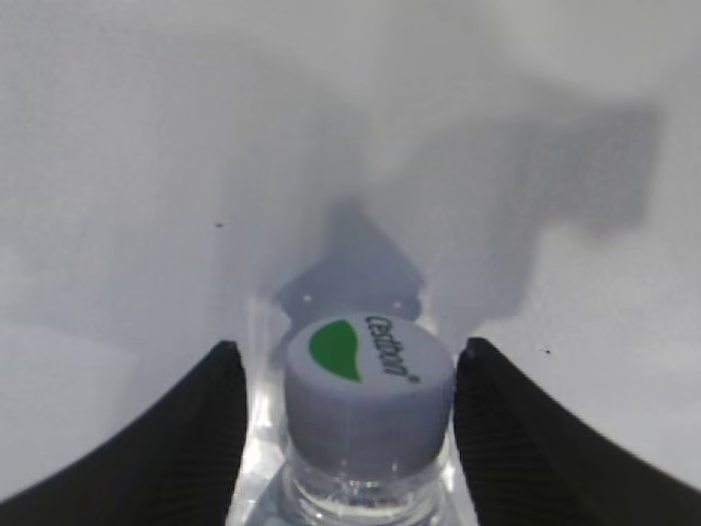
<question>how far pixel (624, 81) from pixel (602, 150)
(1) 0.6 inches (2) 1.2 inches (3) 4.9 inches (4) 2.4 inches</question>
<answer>1</answer>
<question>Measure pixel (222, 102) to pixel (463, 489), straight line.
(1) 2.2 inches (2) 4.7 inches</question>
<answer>2</answer>
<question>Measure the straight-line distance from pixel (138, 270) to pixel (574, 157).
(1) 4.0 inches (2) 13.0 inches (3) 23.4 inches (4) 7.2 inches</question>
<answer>1</answer>
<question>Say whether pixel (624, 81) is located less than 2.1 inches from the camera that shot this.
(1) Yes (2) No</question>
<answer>2</answer>
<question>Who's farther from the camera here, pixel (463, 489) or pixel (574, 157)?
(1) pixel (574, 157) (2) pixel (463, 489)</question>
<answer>2</answer>
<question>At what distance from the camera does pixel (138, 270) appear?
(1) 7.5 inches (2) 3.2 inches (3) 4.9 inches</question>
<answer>3</answer>
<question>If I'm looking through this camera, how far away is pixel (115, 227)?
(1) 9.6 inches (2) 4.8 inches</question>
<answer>2</answer>
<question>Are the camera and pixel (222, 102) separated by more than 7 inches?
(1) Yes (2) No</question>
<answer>2</answer>
